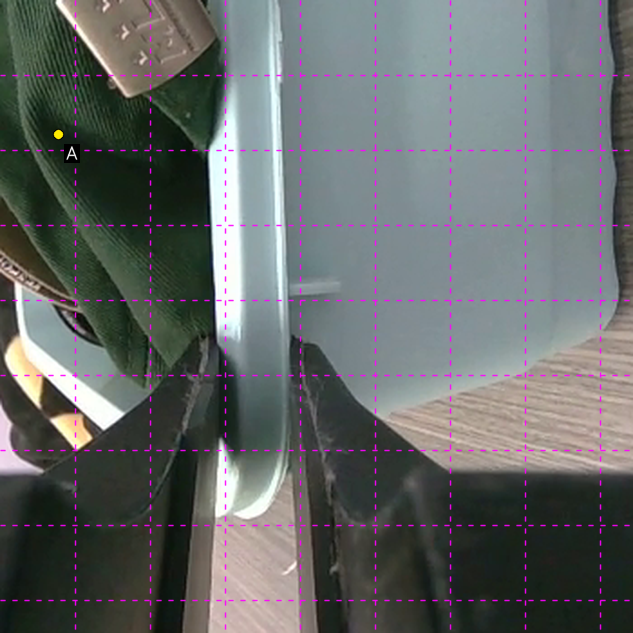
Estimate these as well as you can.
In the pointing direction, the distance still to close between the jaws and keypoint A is 0.021 m.
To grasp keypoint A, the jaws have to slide left.
